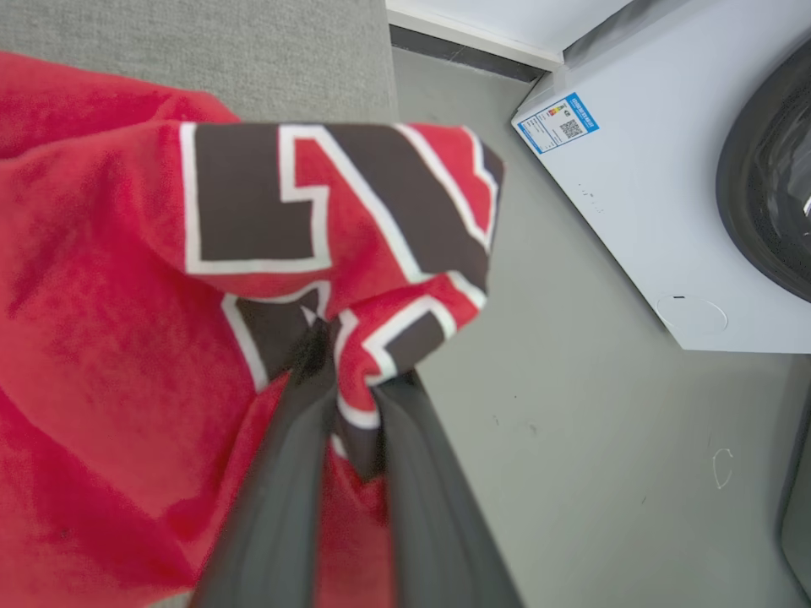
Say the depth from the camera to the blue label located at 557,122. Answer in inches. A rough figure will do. roughly 27 in
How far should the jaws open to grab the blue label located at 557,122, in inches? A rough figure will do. roughly 3 in
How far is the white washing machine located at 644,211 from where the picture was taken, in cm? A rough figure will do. roughly 72 cm
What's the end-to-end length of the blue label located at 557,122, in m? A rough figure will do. roughly 0.11 m
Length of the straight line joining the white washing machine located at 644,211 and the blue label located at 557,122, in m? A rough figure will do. roughly 0.23 m
